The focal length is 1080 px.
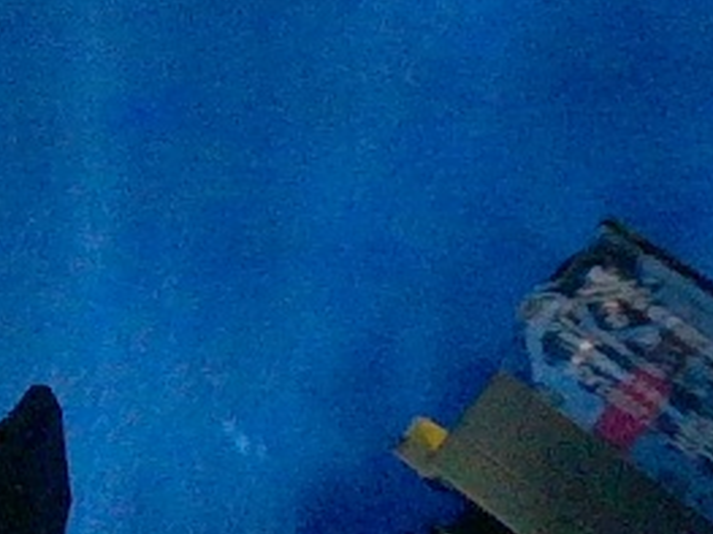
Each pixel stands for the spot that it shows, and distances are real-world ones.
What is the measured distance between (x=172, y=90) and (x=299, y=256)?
0.039 metres

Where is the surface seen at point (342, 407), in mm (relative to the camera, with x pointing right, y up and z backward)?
(-2, -22, -172)

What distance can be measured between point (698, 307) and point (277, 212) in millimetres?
70

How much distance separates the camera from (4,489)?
0.088 m

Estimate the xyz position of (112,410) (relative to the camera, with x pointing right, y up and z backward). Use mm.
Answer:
(-39, -23, -178)

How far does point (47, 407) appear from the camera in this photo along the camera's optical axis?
0.318 ft

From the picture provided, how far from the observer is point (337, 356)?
17.4cm

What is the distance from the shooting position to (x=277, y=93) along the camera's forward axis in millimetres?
186

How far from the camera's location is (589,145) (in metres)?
0.175

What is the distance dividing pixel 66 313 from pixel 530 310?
0.078 metres

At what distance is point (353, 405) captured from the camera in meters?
0.172

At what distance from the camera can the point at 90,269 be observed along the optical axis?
184 millimetres

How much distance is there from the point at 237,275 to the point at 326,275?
15 mm

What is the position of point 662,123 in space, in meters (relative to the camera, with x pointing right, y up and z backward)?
(0.050, 0.024, -0.174)

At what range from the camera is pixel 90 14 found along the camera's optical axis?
7.74 inches

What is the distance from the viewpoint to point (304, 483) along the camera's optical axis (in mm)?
170
